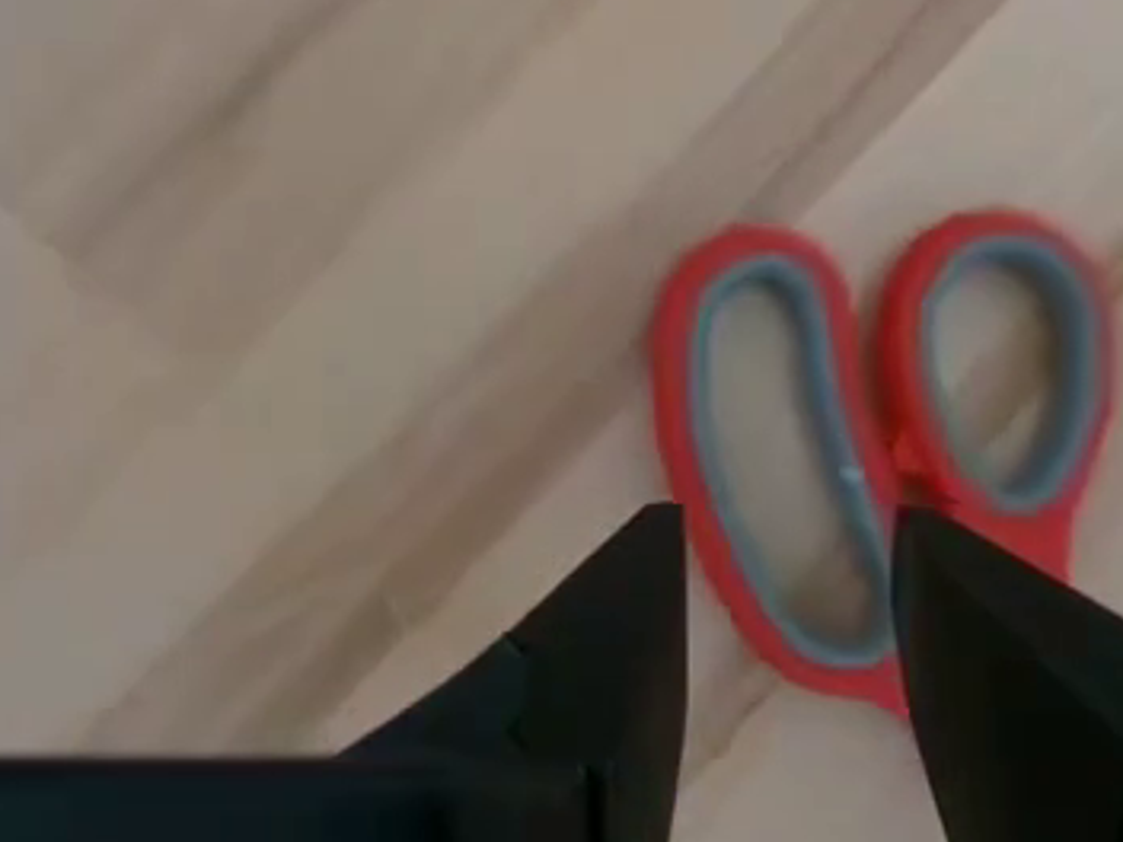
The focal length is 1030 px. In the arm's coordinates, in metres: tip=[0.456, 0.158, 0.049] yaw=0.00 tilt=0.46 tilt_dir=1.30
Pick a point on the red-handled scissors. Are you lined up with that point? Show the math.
Red-handled scissors: pixel (872, 428)
Spot straight below the gripper: (715, 515)
Offset right in the image ≈ 0.023 m
Offset up in the image ≈ 0.013 m
Image right, in the arm's axes = (cos(yaw), sin(yaw)) = (cos(0.00), sin(0.00)) = (1.000, 0.000)
Image up, in the arm's axes = (-sin(yaw), cos(yaw)) = (0.000, 1.000)
Move = offset right × image right + offset up × image up = 0.023 × (1.000, 0.000) + 0.013 × (0.000, 1.000) = (0.023, 0.013) m
Goal = tip + move = (0.456, 0.158) + (0.023, 0.013) = (0.479, 0.171) m
Distance to move = √(0.023² + 0.013²) = 0.026 m
Lined up (within 0.02 m)? 0.026 ≥ 0.02, so no
